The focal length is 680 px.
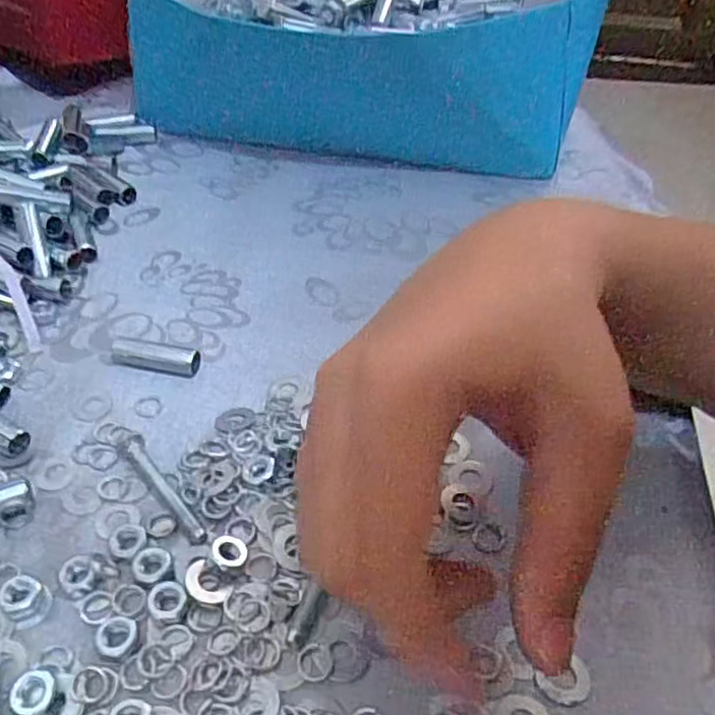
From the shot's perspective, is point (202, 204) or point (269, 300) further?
point (202, 204)

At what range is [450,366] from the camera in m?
0.154

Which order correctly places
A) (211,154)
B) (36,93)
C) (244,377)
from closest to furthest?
(244,377)
(211,154)
(36,93)

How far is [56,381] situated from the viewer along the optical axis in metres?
0.293

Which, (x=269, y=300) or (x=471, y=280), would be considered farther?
(x=269, y=300)

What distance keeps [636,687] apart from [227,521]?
0.141 metres

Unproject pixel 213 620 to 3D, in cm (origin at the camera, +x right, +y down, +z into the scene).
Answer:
(-4.7, 8.5, 21.5)

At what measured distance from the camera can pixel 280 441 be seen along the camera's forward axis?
0.866 feet

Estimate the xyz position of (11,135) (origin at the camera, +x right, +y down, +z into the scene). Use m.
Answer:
(-0.231, -0.147, 0.445)

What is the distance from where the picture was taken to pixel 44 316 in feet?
1.048

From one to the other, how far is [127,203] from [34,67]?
22.2cm

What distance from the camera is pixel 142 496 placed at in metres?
0.251

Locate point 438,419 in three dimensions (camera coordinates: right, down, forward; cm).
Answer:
(1.8, 1.4, 15.3)

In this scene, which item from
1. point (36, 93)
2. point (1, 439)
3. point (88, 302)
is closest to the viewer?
point (1, 439)

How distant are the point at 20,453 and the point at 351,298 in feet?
0.544

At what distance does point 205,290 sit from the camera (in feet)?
1.128

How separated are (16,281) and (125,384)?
3.10 inches

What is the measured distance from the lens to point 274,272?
1.158ft

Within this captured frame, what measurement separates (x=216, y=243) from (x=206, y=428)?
0.134 metres

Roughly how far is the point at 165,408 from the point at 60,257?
0.388 ft

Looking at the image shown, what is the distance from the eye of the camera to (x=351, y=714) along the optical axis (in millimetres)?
196

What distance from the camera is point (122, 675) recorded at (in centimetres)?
20.2

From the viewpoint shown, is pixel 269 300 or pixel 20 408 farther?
pixel 269 300
